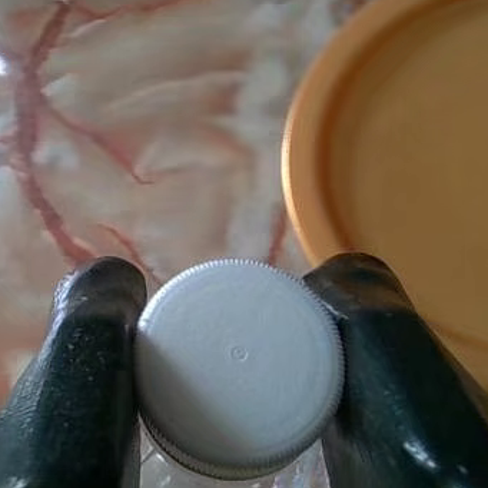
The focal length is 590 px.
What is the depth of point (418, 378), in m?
0.066
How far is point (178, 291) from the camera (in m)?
0.081
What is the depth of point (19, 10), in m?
0.315
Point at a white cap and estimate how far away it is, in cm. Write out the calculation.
Position in the image: (239, 352)
Opposite edges: (239, 261), (239, 478)
Apparent size = 478 − 261 = 217 px
Actual size ≈ 2.9 cm
Distance = focal length × actual size / apparent size = 590 × 2.9 / 217 = 7.9 cm
